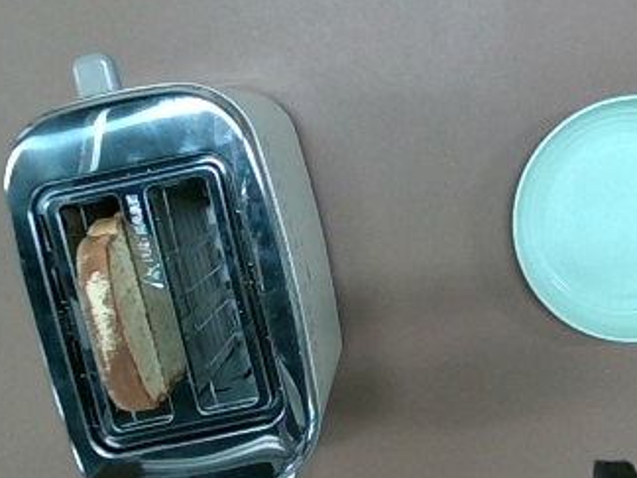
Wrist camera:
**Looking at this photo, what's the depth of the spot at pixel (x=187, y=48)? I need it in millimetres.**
Roughly 616 millimetres

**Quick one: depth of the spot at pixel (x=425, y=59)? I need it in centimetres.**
Roughly 60 centimetres

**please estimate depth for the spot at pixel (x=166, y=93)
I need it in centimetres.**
Roughly 44 centimetres

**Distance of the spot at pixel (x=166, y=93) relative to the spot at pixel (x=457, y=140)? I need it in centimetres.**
Roughly 26 centimetres

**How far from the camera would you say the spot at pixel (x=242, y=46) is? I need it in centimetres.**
Roughly 61 centimetres

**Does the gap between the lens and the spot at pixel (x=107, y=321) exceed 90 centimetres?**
No

